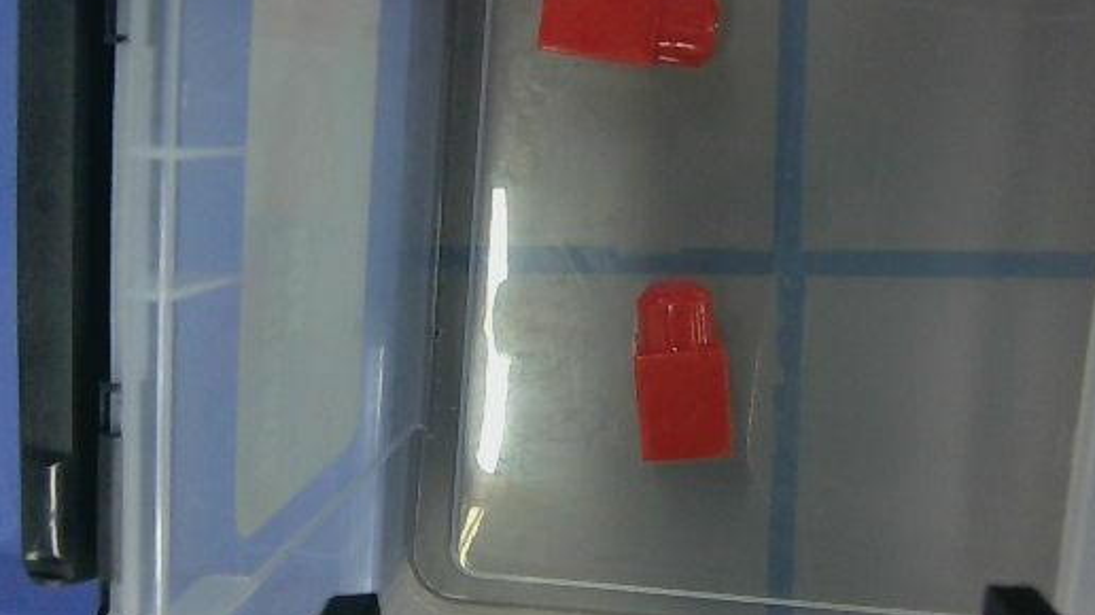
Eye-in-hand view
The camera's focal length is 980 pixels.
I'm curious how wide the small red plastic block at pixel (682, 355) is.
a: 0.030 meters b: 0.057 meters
a
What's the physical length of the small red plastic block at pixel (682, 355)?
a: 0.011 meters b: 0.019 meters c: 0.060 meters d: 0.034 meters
c
